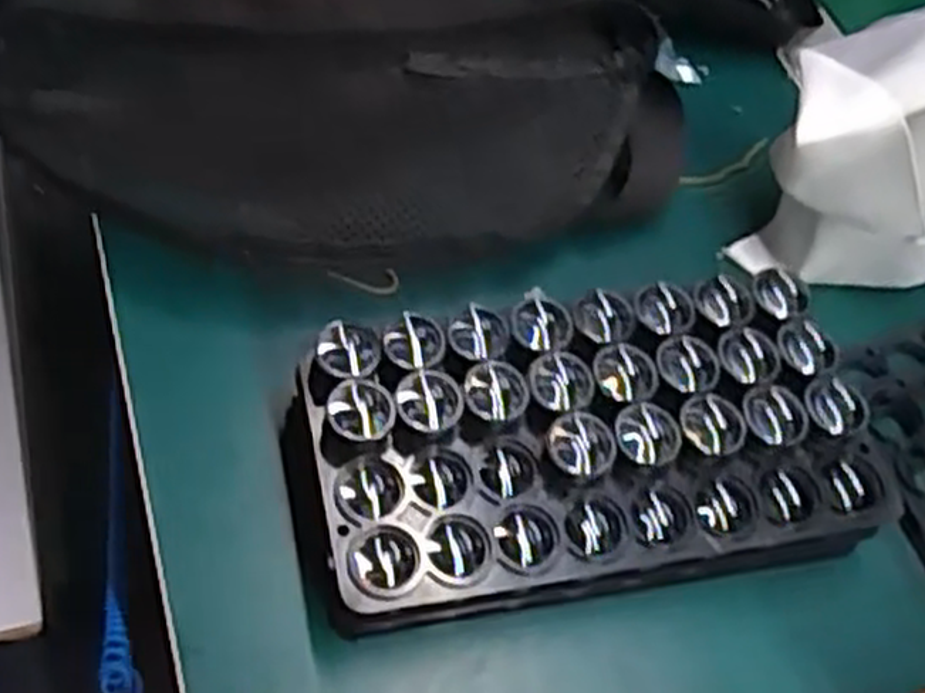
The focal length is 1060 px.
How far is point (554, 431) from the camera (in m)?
0.349
